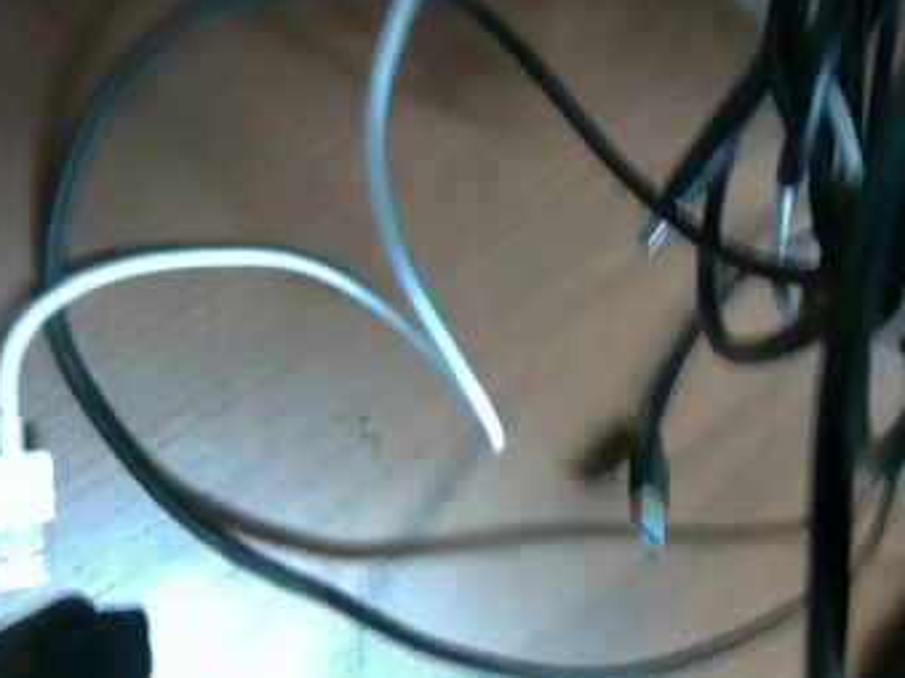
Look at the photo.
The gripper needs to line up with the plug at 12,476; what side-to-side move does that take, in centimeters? 11.0 left
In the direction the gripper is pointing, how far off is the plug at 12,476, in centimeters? 7.6
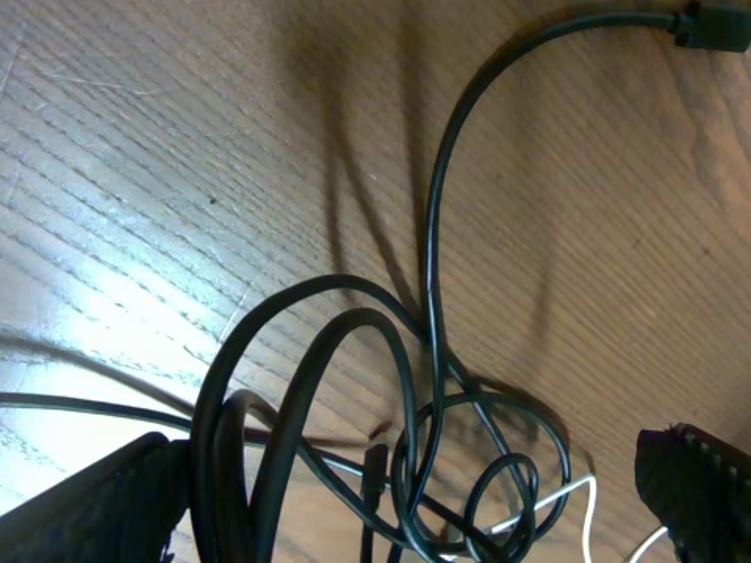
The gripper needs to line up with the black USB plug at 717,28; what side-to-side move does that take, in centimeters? 10.7 right
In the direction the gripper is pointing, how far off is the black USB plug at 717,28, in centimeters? 13.2
